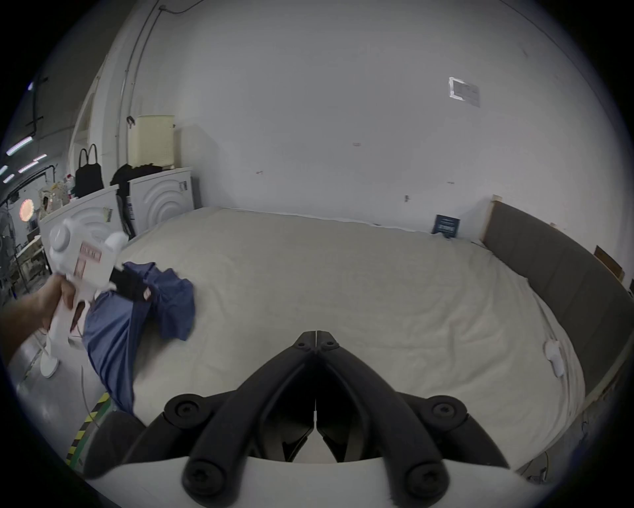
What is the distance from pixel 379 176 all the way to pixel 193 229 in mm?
1090

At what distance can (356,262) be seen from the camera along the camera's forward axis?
640mm

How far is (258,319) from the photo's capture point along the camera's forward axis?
1.285 ft

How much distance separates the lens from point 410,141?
0.879 meters

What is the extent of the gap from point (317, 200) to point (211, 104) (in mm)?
1202

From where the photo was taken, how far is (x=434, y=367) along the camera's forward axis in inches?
11.15

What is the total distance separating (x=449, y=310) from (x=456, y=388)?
0.776 feet

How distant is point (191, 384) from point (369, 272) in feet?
1.824

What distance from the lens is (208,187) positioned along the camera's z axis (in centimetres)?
134.1

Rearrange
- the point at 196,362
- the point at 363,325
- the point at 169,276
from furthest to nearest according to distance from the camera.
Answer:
the point at 169,276
the point at 363,325
the point at 196,362

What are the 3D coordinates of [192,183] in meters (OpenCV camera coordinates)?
(-1.112, -0.629, 1.365)

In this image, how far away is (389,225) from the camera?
44.46 inches

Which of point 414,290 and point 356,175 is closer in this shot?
point 414,290

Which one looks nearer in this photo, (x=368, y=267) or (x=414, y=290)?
(x=414, y=290)

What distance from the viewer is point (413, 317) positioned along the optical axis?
408 mm

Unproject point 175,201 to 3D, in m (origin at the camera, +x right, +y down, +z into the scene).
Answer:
(-1.053, -0.393, 1.103)

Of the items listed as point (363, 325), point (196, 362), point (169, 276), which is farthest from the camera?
point (169, 276)

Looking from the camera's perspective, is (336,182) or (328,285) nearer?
(328,285)

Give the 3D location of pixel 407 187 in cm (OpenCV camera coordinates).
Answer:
(54.6, -40.5, 100.5)

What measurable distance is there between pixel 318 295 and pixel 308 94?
46.02 inches

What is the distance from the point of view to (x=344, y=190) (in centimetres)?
111.3

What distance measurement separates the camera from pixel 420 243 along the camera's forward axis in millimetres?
824

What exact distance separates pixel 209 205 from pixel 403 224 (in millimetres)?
1521
